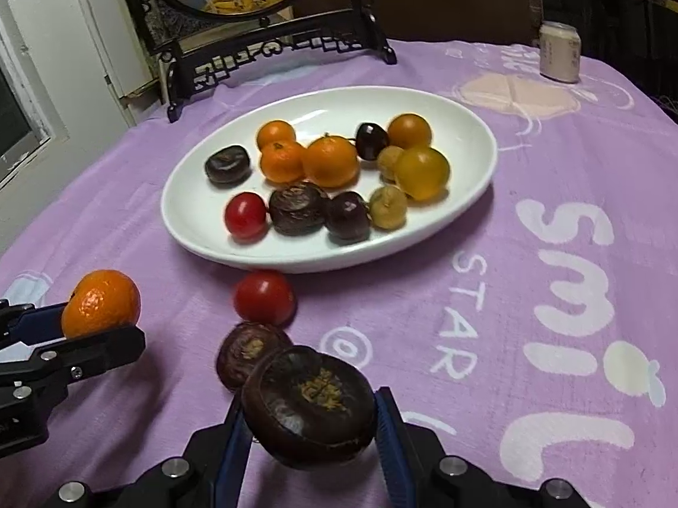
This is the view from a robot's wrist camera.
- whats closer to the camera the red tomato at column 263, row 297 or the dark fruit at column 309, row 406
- The closer one is the dark fruit.
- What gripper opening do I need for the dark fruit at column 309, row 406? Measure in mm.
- Around 39mm, I'd say.
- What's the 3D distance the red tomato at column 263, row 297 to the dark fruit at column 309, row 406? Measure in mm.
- Straight line: 93mm.
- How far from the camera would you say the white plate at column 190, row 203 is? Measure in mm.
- 272mm, roughly.
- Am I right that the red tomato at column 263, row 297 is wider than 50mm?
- No
